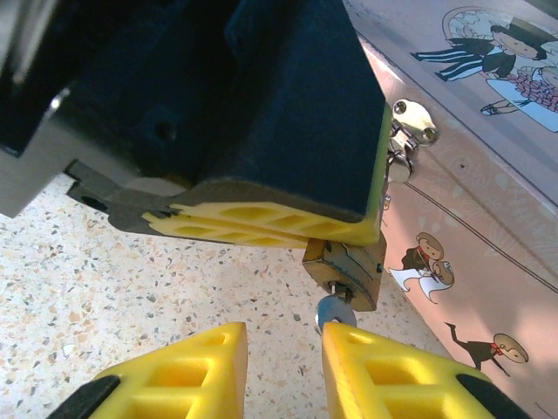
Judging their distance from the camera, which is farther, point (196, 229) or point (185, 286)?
point (185, 286)

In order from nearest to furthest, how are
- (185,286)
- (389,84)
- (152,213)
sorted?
1. (152,213)
2. (389,84)
3. (185,286)

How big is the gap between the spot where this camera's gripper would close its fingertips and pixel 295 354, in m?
0.072

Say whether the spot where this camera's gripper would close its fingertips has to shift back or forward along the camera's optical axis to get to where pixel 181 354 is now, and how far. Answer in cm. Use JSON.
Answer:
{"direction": "back", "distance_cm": 2.0}

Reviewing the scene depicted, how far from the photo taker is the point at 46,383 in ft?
0.445

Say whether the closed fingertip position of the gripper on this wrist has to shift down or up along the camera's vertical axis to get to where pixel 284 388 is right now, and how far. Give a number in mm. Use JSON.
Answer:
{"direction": "down", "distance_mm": 42}

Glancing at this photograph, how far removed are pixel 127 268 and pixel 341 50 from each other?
5.68 inches

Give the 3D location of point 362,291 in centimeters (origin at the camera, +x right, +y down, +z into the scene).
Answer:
(2.4, 2.3, 10.1)

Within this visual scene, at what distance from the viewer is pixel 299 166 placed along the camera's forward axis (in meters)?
0.057

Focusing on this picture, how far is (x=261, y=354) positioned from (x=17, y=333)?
0.345ft

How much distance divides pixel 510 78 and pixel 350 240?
127 mm

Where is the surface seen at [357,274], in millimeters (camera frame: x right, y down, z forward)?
(22, 18, 99)

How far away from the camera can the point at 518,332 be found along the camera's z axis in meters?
0.125

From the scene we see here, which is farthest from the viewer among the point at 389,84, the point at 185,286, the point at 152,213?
the point at 185,286

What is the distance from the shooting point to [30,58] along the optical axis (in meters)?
0.039

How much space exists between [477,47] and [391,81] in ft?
0.235

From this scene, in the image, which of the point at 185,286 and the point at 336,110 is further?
the point at 185,286

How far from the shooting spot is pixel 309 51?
0.064m

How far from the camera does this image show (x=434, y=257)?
0.149 metres

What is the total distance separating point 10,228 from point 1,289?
0.033 metres

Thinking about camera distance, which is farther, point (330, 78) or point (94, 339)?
point (94, 339)

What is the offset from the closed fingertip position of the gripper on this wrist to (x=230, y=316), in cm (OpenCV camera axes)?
(-2.5, 1.5, 7.0)

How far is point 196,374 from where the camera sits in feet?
0.237

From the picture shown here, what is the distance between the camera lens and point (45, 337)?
0.475 feet

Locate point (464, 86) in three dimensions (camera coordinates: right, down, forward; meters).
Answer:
(0.077, -0.052, 0.141)

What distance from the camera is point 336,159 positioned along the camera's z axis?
6.6 cm
